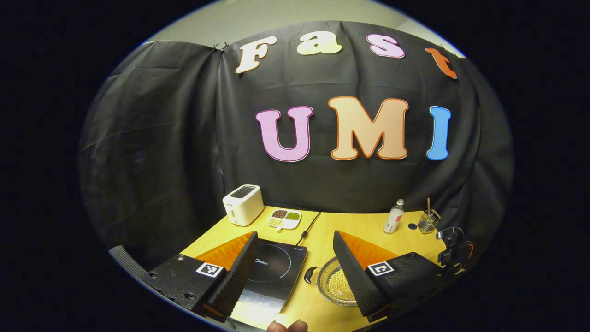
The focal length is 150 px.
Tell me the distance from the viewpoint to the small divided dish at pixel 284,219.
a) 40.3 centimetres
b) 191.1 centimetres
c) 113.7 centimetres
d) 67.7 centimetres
d
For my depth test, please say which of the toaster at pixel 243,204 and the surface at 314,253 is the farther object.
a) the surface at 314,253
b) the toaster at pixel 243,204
b
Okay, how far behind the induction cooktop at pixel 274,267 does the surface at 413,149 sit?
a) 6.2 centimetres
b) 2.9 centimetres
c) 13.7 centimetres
c
